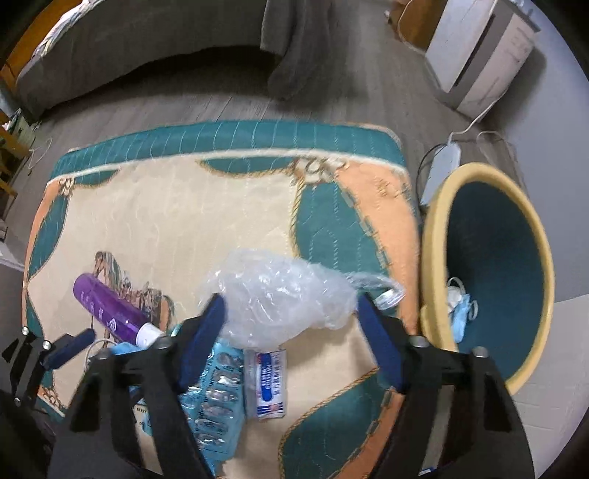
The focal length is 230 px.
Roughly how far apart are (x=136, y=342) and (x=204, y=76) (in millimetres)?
807

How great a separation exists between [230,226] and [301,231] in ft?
0.188

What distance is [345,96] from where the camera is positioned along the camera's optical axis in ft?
1.849

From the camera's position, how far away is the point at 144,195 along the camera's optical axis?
186 millimetres

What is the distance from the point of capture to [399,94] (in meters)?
0.595

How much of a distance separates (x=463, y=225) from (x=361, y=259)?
0.726 ft

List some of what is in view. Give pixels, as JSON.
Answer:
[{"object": "dark grey sofa", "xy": [147, 44]}, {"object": "white appliance", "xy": [479, 55]}, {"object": "crumpled clear plastic bag", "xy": [280, 299]}]

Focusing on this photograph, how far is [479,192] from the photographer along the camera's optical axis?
0.198 meters

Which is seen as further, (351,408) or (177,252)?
(177,252)

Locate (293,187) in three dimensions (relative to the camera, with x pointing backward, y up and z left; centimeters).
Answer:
(-18.6, 4.4, -0.2)

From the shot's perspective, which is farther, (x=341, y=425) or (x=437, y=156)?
(x=437, y=156)

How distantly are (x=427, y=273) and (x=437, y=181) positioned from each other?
41.1 cm

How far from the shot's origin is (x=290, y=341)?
151mm

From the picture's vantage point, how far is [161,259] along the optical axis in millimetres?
172

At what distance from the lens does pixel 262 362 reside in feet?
0.449

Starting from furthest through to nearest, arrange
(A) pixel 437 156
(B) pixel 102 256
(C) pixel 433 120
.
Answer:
(C) pixel 433 120, (A) pixel 437 156, (B) pixel 102 256

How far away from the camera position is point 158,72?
0.608 m

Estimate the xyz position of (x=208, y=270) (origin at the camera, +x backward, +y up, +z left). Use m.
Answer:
(-0.170, -0.024, 0.066)
